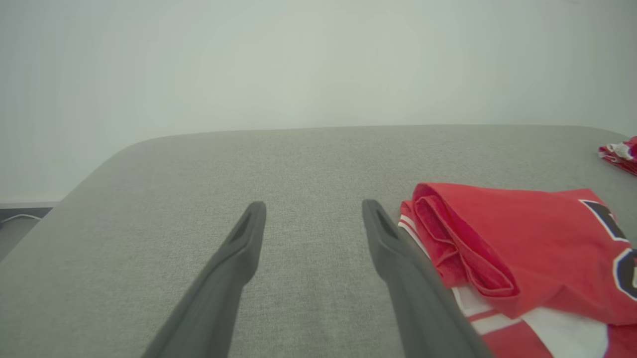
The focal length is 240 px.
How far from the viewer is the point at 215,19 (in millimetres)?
475

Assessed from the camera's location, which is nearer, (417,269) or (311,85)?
(417,269)

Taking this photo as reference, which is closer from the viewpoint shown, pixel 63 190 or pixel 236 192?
pixel 236 192

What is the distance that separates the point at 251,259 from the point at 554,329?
0.658ft

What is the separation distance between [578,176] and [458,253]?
302 millimetres

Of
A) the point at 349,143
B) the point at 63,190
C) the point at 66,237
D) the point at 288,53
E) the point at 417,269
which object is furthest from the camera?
the point at 63,190

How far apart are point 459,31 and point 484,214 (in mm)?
527

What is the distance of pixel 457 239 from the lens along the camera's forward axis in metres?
0.17

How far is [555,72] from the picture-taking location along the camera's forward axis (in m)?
0.57

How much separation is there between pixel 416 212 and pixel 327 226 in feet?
0.28

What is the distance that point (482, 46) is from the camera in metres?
0.53

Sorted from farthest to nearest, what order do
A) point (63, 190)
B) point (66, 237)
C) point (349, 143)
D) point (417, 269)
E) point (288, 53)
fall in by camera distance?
point (63, 190), point (288, 53), point (349, 143), point (66, 237), point (417, 269)

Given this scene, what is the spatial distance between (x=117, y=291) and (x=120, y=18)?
55.6 cm

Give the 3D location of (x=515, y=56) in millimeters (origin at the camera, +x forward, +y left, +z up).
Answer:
(548, -465, 314)

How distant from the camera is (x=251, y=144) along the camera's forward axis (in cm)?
39.1

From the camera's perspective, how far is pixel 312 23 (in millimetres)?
490

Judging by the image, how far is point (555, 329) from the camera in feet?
0.48

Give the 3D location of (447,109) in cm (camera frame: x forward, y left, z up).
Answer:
(61.8, -33.2, 20.7)

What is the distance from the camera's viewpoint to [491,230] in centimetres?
17.3

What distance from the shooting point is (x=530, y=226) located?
17.8 cm

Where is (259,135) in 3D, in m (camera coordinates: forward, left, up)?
(0.419, 0.102, 0.094)

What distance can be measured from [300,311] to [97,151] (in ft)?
2.50

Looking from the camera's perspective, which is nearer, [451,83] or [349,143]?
[349,143]
